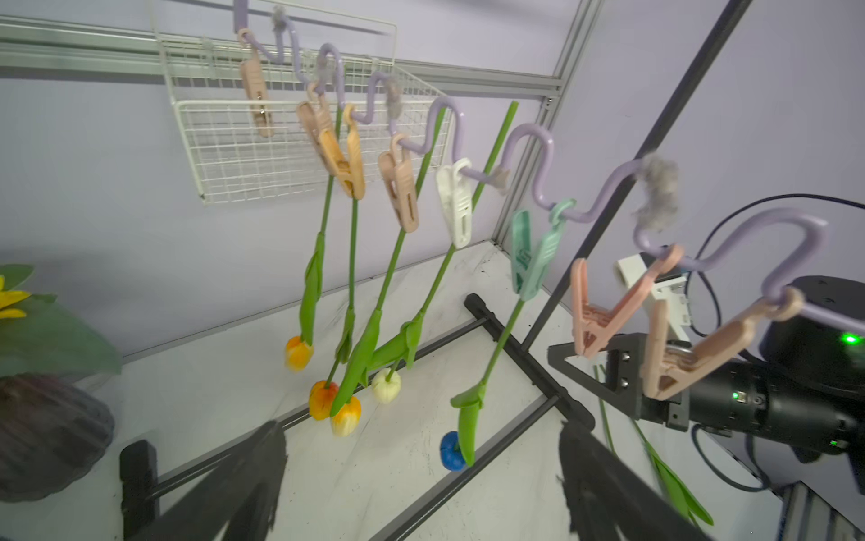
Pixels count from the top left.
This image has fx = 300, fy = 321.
Can you confirm the pink clothespin seen at (599,323) lies to the right of the end effector?
yes

Compute the distance along the gripper's forward axis from the finger tips to the pink clothespin seen at (599,323). I need it in inches. Round it. Number only.
4

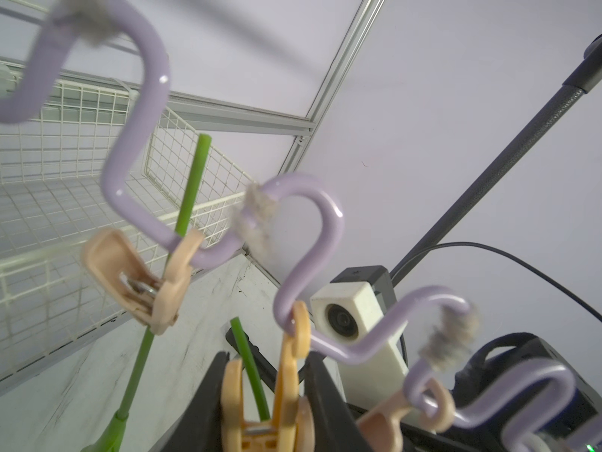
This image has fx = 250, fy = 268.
Can you confirm the beige clip seen at (378,424) lies to the right of the end effector?
yes

